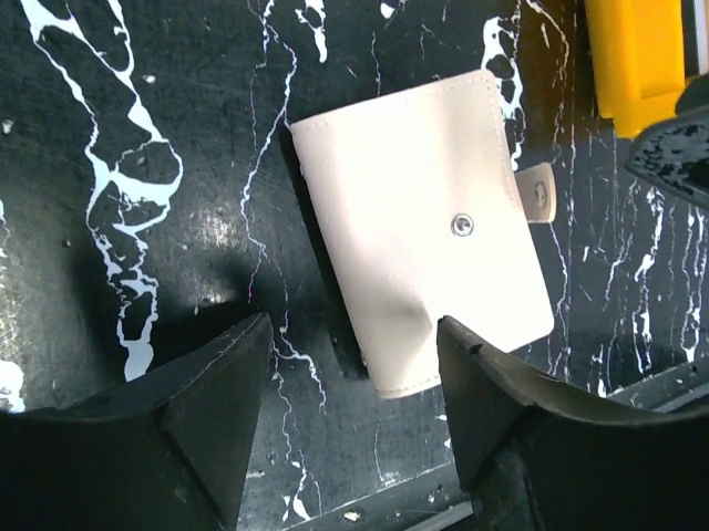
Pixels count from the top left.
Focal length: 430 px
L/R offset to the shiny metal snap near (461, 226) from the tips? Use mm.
41 millimetres to the right.
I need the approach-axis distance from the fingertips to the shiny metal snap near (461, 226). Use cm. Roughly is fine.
~3 centimetres.
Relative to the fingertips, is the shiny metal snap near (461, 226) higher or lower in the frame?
Higher.
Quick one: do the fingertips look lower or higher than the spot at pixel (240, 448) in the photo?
Higher.
